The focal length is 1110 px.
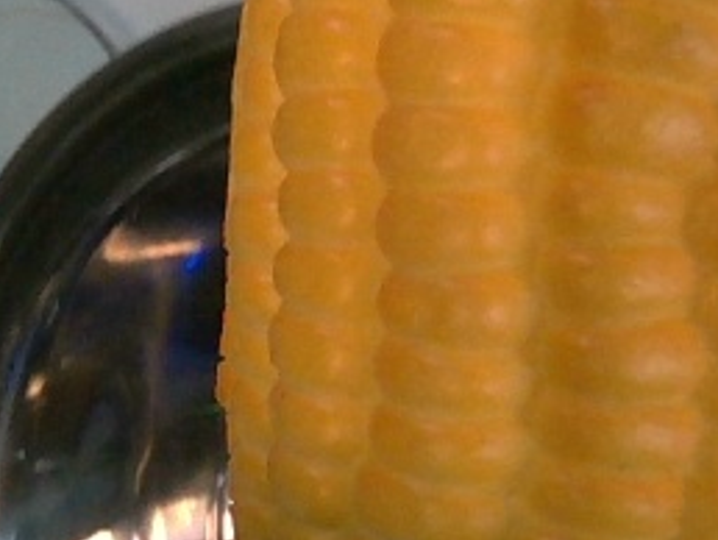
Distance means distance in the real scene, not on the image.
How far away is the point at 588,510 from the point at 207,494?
0.747ft

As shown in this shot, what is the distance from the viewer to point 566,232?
61mm

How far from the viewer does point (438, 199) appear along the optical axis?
6.2cm

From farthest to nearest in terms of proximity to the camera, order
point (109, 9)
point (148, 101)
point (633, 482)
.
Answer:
point (109, 9) → point (148, 101) → point (633, 482)

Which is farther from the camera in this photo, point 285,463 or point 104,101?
point 104,101

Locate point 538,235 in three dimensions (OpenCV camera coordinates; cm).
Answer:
(1.0, -0.2, 6.1)

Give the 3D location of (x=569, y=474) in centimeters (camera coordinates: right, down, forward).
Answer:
(1.2, 1.1, 6.1)

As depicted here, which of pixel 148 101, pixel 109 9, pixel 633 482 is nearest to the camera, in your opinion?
pixel 633 482

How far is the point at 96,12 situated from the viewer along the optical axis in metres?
0.427

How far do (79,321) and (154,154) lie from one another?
0.158 feet

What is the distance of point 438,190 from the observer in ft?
0.205

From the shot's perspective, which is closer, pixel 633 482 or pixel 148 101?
pixel 633 482

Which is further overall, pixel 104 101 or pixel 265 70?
pixel 104 101

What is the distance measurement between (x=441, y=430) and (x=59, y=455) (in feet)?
0.731

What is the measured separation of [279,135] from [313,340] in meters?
0.013

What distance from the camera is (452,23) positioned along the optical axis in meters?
0.063

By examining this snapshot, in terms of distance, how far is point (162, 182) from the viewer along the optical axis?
0.237 metres

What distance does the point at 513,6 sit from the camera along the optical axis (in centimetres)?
6.2

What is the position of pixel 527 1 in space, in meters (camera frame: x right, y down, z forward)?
(0.009, -0.015, 0.062)

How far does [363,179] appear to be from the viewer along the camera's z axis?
65 millimetres

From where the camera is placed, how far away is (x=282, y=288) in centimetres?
6.7
